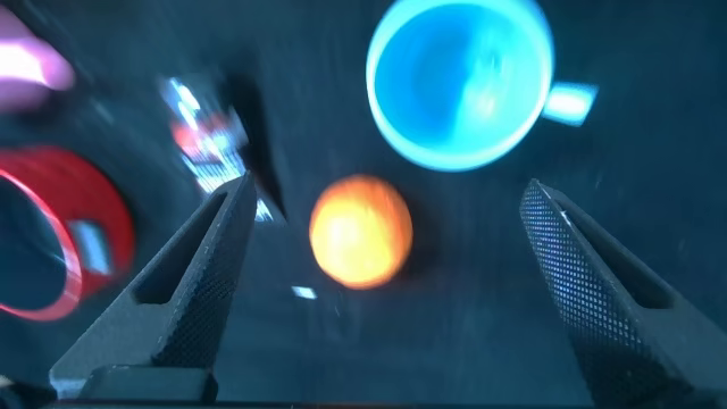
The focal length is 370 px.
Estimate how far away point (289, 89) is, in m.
0.276
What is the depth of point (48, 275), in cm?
37.2
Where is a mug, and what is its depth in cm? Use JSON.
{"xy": [464, 78], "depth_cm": 24.6}
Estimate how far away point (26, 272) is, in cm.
36.5
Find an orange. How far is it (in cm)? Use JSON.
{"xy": [360, 230], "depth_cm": 23.2}
